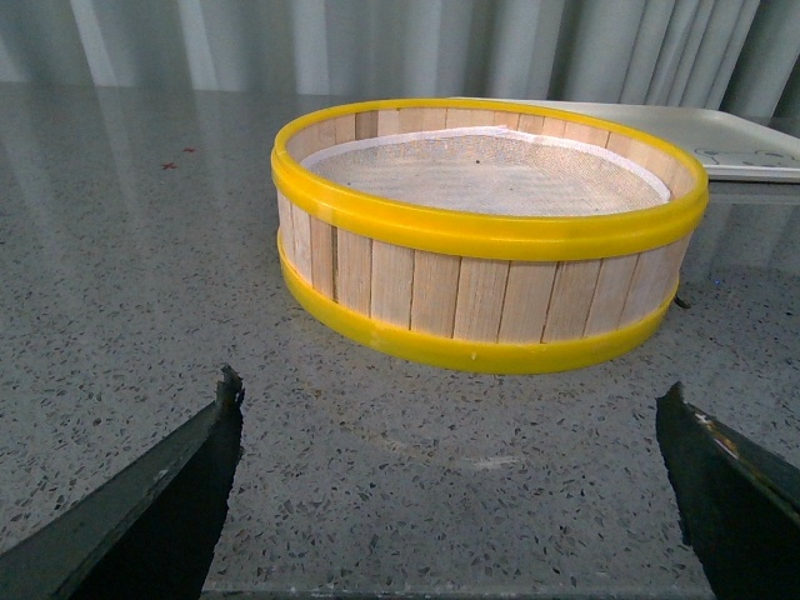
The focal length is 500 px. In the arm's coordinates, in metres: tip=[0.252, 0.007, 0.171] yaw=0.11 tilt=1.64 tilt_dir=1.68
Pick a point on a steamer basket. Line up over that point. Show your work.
Steamer basket: pixel (463, 290)
Going straight down, the gripper lands at: (428, 594)
Gap right in the image ≈ 0.016 m
Gap up in the image ≈ 0.086 m
Image right, in the arm's axes = (cos(yaw), sin(yaw)) = (cos(0.11), sin(0.11)) = (0.994, 0.110)
Image up, in the arm's axes = (-sin(yaw), cos(yaw)) = (-0.110, 0.994)
Move = gap right × image right + gap up × image up = 0.016 × (0.994, 0.110) + 0.086 × (-0.110, 0.994) = (0.006, 0.087) m
Target = tip + move = (0.252, 0.007) + (0.006, 0.087) = (0.258, 0.094) m
Length of the move = √(0.006² + 0.087²) = 0.087 m
Lined up before moving (within 0.02 m)? 0.087 ≥ 0.02, so no
